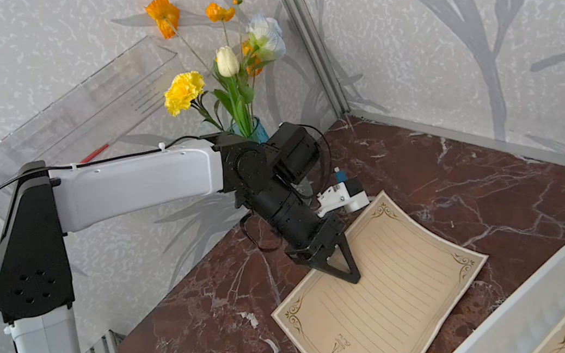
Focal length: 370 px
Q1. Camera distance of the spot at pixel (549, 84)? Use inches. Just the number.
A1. 20.8

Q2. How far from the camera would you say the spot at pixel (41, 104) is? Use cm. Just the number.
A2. 61.0

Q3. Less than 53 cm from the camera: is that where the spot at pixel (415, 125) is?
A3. no

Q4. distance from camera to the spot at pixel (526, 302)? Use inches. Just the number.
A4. 15.6

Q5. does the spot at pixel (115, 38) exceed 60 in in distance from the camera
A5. no

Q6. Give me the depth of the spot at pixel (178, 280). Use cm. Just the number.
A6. 84.4

